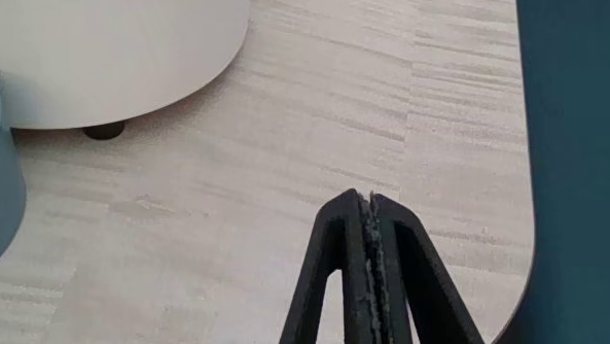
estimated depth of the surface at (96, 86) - 30.2 centimetres
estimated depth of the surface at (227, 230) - 30.0 centimetres
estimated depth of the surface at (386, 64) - 40.8 centimetres
